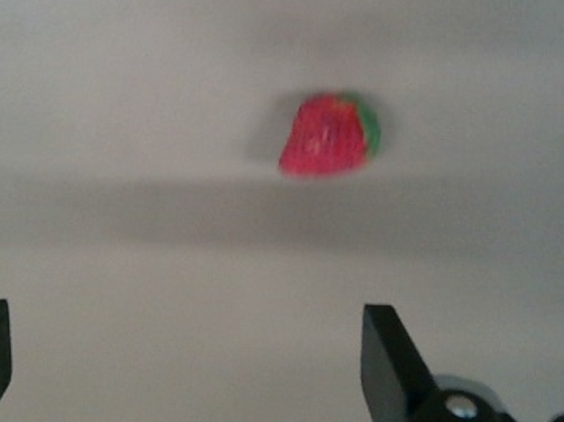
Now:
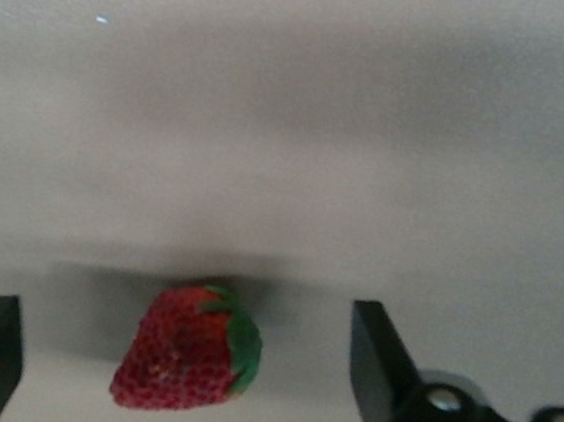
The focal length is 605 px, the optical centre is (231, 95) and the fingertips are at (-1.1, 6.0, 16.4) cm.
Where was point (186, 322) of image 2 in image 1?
[328, 113]
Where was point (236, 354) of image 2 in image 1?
[366, 129]
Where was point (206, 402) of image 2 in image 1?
[348, 165]
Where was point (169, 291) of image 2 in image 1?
[312, 99]
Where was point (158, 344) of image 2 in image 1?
[310, 128]
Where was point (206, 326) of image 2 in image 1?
[342, 115]
